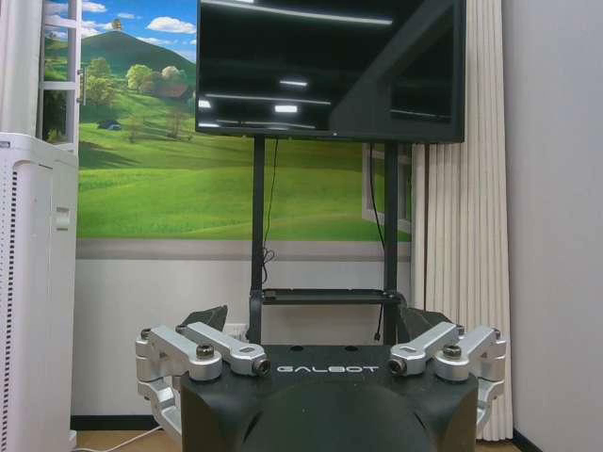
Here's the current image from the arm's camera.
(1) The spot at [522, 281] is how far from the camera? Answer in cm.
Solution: 139.6 cm
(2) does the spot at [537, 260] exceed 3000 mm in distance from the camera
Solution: no
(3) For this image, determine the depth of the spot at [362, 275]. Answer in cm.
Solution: 154.8 cm
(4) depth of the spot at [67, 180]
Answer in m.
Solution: 1.182 m
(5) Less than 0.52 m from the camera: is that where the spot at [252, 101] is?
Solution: no
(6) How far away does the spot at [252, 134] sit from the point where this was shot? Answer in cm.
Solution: 127.6 cm
